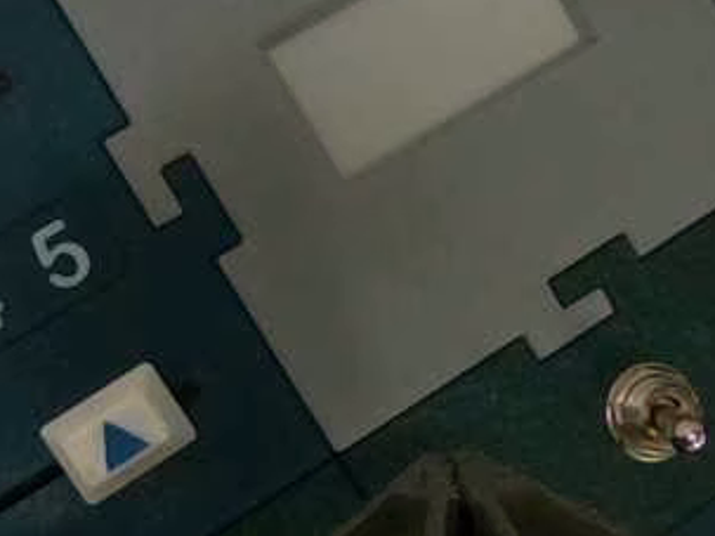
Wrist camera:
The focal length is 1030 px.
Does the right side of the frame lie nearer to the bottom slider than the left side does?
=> No.
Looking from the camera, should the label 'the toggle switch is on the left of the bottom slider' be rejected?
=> Yes.
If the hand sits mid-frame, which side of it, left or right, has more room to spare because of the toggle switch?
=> Left.
